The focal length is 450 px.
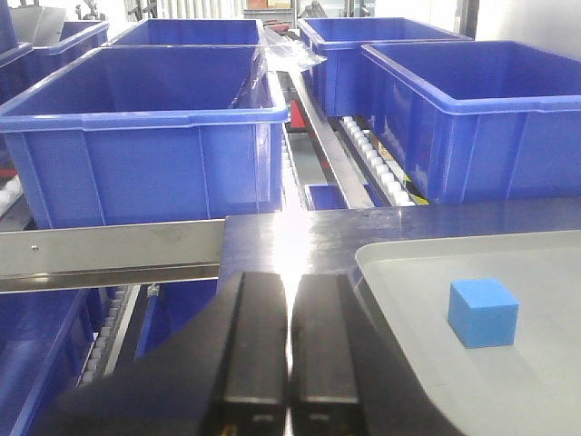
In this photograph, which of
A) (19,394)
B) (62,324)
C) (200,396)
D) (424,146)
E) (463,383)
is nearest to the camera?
(200,396)

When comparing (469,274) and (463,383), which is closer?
(463,383)

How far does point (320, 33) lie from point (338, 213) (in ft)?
2.990

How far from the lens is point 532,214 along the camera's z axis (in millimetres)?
557

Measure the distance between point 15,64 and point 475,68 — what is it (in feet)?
3.021

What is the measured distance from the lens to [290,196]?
27.13 inches

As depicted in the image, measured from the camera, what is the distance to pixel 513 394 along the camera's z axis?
0.945 ft

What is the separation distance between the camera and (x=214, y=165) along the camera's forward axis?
1.844 feet

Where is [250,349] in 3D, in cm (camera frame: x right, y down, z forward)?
(-0.6, 2.9, 8.5)

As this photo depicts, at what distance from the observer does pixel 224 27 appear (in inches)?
51.70

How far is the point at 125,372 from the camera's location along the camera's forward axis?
0.071 meters

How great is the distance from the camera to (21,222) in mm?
596

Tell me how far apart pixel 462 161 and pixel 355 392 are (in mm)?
576

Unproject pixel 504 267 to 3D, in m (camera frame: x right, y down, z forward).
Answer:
(0.213, 0.066, 0.429)

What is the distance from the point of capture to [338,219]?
1.808ft

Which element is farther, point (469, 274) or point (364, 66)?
point (364, 66)

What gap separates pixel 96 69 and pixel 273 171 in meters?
0.484

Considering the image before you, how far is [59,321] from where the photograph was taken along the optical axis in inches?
41.03

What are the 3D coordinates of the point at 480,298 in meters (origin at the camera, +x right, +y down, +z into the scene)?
(0.143, 0.072, 0.322)

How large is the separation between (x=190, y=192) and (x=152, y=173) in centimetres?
5.2

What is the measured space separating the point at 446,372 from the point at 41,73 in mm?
923

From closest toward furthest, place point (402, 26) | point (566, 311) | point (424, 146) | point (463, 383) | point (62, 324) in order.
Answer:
point (463, 383) → point (566, 311) → point (424, 146) → point (62, 324) → point (402, 26)

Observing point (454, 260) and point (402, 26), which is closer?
point (454, 260)
